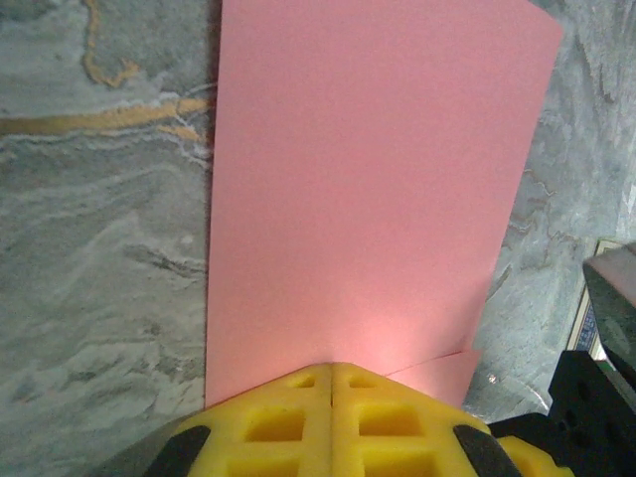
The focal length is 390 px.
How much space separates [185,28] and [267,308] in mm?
48

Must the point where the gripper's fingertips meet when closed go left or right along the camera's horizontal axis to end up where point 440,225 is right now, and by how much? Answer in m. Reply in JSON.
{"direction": "right", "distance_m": 0.031}

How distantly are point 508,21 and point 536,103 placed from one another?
0.126 ft

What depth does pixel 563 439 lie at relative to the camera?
121mm

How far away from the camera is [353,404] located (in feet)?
0.23

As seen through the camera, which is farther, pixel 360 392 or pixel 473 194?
pixel 473 194

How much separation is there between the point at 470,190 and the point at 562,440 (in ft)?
0.28

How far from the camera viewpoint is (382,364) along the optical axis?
0.11 m

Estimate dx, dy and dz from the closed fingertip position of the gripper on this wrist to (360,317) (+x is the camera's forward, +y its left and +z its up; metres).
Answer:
(0.001, -0.008, 0.016)

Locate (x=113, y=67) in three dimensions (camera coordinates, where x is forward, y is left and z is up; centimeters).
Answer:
(4.8, 2.6, 2.1)

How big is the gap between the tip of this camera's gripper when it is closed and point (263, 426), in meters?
0.02

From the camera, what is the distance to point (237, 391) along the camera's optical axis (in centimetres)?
7.5

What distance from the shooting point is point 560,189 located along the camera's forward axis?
7.08 inches

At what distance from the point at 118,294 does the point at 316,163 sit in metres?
0.04

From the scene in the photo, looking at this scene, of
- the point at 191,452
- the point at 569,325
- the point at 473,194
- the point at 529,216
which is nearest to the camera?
the point at 191,452

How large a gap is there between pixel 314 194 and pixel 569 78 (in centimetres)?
13.9

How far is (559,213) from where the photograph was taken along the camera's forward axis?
0.19m

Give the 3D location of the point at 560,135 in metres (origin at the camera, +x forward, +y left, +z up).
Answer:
(0.162, -0.100, 0.044)

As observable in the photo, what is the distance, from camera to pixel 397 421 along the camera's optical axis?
0.07 metres

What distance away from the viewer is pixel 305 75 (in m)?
0.07

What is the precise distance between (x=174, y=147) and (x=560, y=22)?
144mm

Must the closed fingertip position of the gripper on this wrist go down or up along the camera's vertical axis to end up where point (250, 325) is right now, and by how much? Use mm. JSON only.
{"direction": "up", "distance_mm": 19}

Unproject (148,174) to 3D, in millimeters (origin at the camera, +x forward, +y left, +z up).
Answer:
(54, 24, 9)

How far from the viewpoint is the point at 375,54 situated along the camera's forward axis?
0.244 feet

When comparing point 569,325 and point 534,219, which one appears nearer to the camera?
point 534,219

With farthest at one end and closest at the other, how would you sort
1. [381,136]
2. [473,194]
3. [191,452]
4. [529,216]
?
[529,216]
[473,194]
[381,136]
[191,452]

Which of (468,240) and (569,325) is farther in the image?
(569,325)
